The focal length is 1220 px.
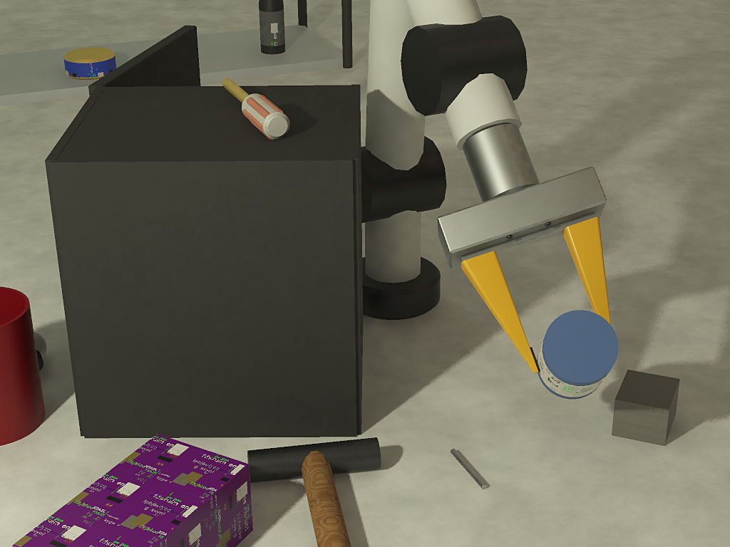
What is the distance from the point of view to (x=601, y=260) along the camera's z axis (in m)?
1.025

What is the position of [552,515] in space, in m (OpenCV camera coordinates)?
(0.151, 0.194, 0.982)

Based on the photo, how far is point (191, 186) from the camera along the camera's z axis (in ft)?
3.236

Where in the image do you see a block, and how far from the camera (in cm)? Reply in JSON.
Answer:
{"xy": [645, 407], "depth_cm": 106.2}

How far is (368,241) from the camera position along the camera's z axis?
50.71 inches

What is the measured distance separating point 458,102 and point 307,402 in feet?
0.958

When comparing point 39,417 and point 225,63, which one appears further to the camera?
point 225,63

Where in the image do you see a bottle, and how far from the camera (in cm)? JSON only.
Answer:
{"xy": [577, 354], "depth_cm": 95.5}

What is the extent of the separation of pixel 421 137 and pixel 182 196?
32.8 centimetres

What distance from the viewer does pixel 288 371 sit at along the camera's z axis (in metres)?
1.060

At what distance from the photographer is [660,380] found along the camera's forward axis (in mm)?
1099

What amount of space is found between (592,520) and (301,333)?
285mm

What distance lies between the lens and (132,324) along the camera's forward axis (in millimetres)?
1041

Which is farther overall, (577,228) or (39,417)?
(39,417)

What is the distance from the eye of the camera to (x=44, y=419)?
1120 mm

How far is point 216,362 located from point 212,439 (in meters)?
0.078

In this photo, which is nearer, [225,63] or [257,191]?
[257,191]

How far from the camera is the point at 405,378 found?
1.180 m

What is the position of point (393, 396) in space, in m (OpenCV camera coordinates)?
(0.026, 0.116, 1.150)
